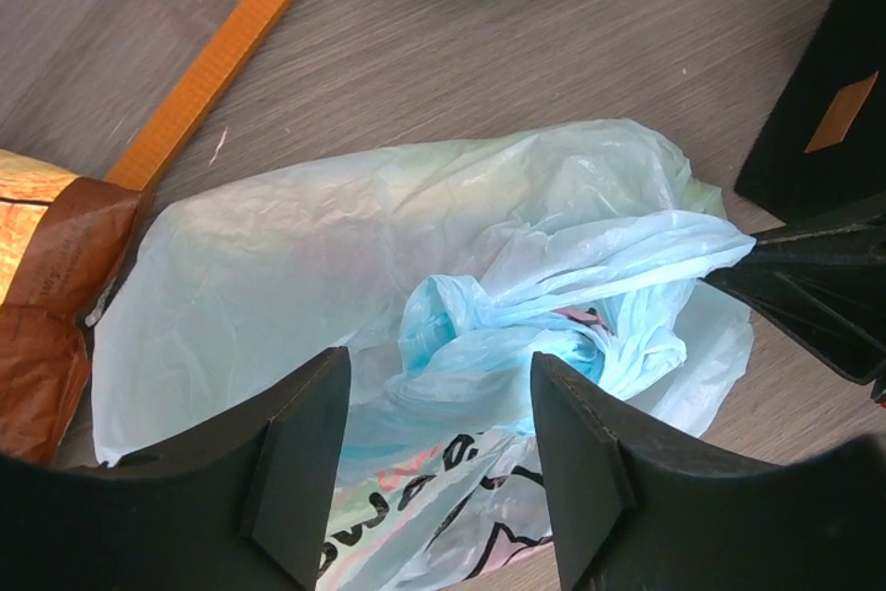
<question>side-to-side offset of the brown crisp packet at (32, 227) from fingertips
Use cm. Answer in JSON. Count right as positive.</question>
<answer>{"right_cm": -17.3}</answer>
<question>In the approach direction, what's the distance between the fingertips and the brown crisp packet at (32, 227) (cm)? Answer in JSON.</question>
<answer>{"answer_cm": 8.5}</answer>
